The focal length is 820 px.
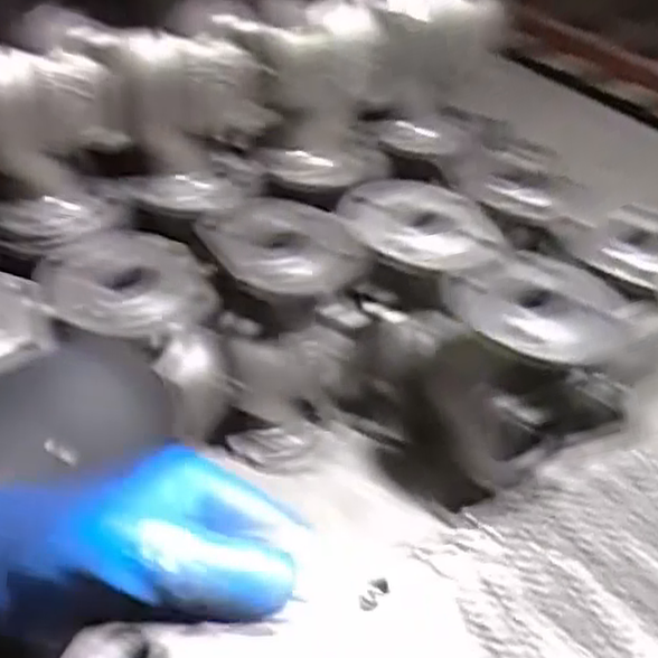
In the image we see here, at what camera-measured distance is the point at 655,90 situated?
1.408 metres

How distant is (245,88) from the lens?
810mm

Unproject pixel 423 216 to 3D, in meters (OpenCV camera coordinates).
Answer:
(0.099, -0.118, 0.880)

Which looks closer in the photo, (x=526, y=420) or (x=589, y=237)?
(x=526, y=420)

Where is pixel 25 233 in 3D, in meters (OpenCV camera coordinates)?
(-0.303, -0.095, 0.811)

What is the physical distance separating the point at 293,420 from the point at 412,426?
0.507ft

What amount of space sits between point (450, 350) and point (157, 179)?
1.144 ft

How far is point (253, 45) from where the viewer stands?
2.532ft

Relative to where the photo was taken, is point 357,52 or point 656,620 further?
point 357,52

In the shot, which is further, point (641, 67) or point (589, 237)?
point (641, 67)

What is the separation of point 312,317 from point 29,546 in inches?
23.89

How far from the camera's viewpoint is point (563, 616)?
0.630 meters

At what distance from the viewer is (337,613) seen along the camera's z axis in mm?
292

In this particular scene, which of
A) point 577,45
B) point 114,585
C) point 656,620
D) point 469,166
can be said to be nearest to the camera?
point 114,585

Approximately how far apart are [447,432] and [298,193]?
0.307 meters

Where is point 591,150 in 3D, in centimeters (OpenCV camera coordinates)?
(38.2, -26.0, 123.1)

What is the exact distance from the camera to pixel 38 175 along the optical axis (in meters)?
0.819

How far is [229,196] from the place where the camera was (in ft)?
2.877

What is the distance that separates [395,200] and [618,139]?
1.605 ft

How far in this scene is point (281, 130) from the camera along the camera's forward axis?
0.906 m

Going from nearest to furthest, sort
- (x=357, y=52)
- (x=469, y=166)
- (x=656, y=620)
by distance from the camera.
(x=656, y=620) < (x=357, y=52) < (x=469, y=166)

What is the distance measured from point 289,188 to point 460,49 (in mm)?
230

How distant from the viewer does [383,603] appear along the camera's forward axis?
0.300 m
